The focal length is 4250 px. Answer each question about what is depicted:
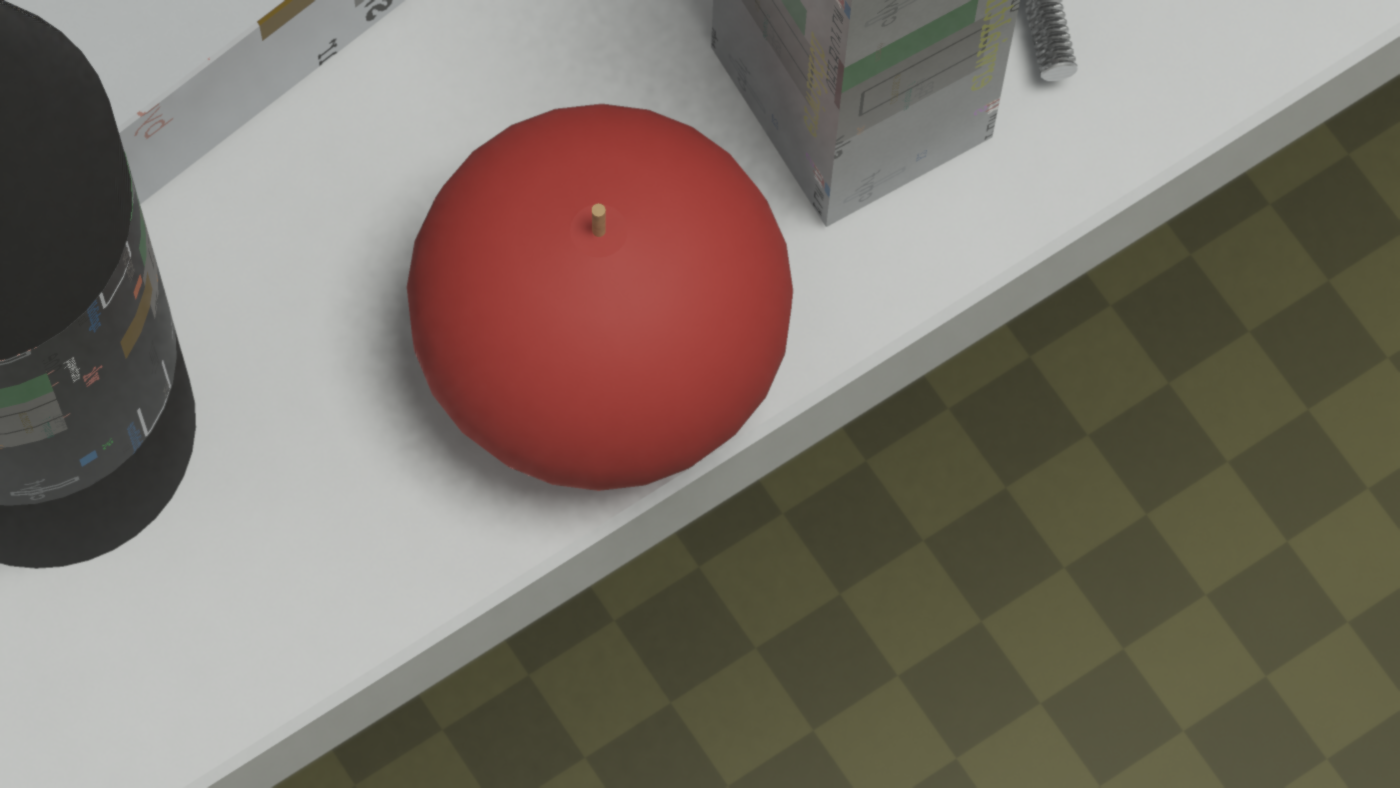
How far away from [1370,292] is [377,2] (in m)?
0.717

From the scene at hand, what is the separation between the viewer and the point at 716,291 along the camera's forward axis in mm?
793

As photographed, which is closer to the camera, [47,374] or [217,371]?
[47,374]

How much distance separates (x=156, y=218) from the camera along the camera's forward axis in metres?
0.863

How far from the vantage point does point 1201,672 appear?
146.8cm

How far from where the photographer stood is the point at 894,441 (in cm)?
149.5

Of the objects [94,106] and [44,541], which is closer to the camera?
[94,106]

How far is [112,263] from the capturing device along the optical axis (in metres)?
0.733

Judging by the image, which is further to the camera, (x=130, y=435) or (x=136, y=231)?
(x=130, y=435)

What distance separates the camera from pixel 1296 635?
57.99 inches

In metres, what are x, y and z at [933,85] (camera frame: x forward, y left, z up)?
(0.824, -0.045, 0.060)

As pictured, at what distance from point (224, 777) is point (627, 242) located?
135 millimetres

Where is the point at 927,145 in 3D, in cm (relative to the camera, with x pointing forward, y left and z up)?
(85.3, -4.6, 5.0)

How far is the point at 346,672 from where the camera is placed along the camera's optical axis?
83.1 cm

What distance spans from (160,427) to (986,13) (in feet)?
0.576

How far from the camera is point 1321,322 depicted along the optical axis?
1.512 m

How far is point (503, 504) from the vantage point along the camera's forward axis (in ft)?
2.767

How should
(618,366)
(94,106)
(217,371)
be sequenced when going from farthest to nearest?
1. (217,371)
2. (618,366)
3. (94,106)

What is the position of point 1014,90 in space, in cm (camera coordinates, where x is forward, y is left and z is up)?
(87.6, -6.5, 6.2)

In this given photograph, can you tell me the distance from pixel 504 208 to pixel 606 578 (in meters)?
0.689

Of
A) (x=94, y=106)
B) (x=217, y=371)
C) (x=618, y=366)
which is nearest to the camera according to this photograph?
(x=94, y=106)

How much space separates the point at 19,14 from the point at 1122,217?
263 mm

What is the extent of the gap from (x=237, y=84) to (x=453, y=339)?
88 mm
